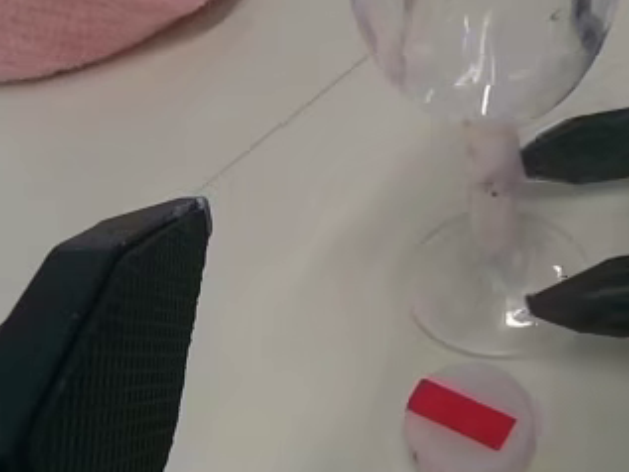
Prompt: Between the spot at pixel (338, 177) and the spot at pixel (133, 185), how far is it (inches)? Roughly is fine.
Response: About 4 in.

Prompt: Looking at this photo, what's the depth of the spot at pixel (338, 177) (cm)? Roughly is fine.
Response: About 33 cm.

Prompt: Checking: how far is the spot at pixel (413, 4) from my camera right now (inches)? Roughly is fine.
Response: About 7 in.

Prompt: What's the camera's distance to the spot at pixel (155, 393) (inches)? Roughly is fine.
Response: About 3 in.

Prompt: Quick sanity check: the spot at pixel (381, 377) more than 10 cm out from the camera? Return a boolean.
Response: True

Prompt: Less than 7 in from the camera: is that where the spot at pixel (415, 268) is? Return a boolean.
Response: False

